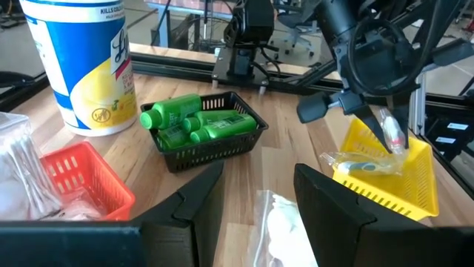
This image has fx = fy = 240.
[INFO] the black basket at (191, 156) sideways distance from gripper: Left: 0.072 m.
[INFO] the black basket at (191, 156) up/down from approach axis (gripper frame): Down: 0.075 m.
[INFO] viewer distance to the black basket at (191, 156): 0.310 m.
